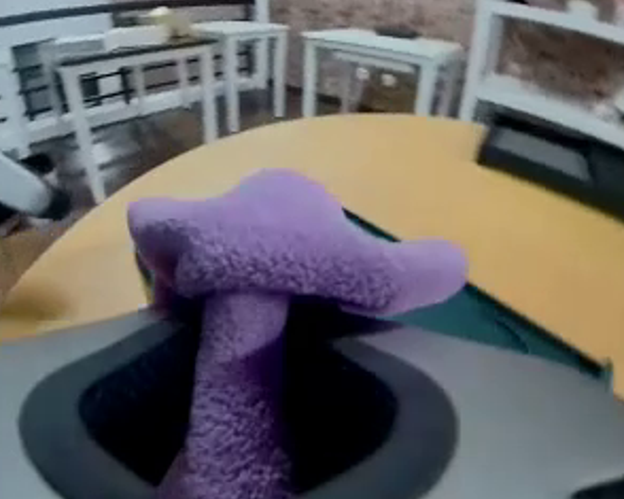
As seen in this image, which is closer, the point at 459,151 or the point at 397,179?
the point at 397,179

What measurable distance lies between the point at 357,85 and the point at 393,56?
1.12 metres

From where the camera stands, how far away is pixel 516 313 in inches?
6.92

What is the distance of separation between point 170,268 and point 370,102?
2.77 metres

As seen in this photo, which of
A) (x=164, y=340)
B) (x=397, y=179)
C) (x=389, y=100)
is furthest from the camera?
(x=389, y=100)

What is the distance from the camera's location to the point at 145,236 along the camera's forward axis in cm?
9.4

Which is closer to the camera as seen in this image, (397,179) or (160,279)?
(160,279)

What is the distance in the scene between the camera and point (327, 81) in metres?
2.68

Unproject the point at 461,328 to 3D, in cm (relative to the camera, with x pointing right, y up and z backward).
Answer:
(8.1, -4.5, -18.0)

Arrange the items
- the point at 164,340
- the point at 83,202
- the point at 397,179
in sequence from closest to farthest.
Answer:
the point at 164,340, the point at 397,179, the point at 83,202

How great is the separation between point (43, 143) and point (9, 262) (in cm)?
146.7

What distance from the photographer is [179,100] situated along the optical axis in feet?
8.34

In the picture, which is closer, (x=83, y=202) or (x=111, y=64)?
(x=111, y=64)

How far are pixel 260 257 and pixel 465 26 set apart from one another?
2465 millimetres

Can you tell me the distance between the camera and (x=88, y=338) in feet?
0.23

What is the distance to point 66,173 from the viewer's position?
5.454 feet

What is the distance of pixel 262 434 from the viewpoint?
90 millimetres

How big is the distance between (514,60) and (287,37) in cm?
205.9

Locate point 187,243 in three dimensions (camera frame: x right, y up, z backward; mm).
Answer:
(-35, 1, -88)

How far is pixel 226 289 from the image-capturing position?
8.9 cm

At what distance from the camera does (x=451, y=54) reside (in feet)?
5.03

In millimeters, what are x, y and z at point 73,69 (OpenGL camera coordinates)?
(-953, 673, -910)

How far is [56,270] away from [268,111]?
265.4 cm
